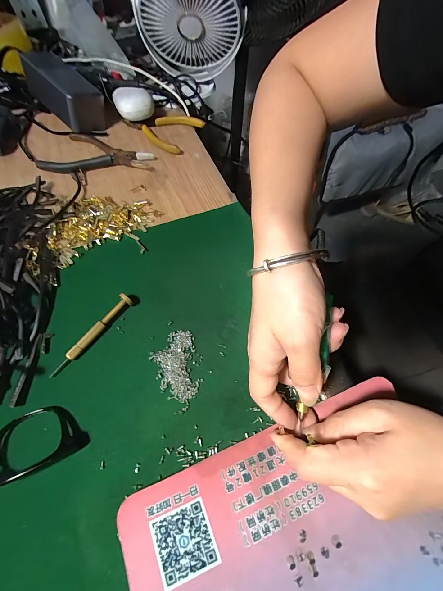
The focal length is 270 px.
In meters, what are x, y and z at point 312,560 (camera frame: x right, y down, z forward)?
(0.061, 0.176, 0.177)

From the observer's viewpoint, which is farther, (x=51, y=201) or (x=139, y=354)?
(x=51, y=201)

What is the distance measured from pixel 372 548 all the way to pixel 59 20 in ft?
2.974

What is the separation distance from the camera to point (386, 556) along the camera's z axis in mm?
177

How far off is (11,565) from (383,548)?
25.0 cm

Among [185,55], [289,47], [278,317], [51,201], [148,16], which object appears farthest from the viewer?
[185,55]

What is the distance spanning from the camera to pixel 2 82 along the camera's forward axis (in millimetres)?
430

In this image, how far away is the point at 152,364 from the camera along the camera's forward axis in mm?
241

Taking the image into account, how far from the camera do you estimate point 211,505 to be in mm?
189

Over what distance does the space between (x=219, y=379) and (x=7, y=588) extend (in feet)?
0.626

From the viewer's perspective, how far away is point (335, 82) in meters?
0.206

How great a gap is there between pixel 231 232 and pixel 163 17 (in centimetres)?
34.0

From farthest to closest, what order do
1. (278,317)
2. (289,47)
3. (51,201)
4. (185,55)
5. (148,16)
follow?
1. (185,55)
2. (148,16)
3. (51,201)
4. (289,47)
5. (278,317)

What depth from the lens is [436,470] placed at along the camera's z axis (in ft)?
0.484

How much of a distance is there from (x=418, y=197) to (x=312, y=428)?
172.6 cm

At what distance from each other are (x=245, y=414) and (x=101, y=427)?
119 millimetres

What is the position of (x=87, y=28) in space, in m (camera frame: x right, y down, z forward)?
(-0.219, -0.435, 0.434)

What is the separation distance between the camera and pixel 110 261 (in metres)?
0.295

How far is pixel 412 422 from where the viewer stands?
0.531 feet

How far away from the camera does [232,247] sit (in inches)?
11.98

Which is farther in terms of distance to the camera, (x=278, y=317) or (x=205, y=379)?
(x=205, y=379)

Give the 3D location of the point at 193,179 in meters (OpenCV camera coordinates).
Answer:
(-0.038, -0.158, 0.364)

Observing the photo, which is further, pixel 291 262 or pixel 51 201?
pixel 51 201
